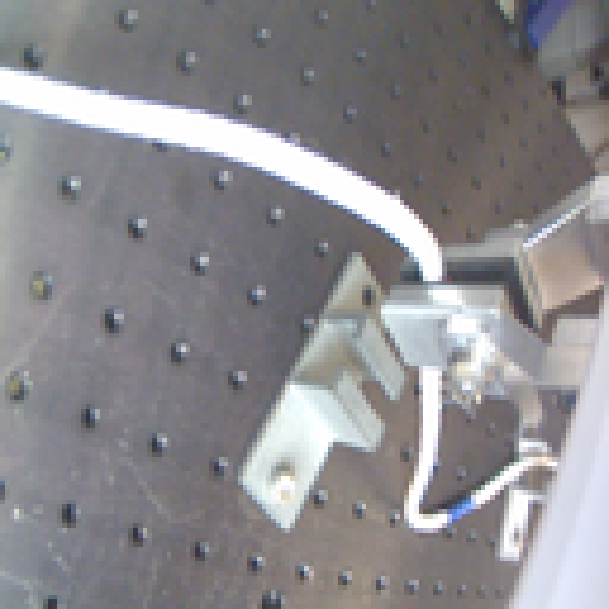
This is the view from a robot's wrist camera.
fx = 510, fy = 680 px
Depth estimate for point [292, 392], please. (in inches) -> 8.0 inches
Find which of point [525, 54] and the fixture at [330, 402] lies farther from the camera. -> point [525, 54]
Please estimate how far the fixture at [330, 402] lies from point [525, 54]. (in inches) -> 10.7 inches
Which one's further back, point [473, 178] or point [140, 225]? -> point [473, 178]
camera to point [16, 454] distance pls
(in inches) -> 5.6 inches
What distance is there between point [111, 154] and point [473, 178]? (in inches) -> 8.2 inches
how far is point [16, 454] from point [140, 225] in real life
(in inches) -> 2.8 inches
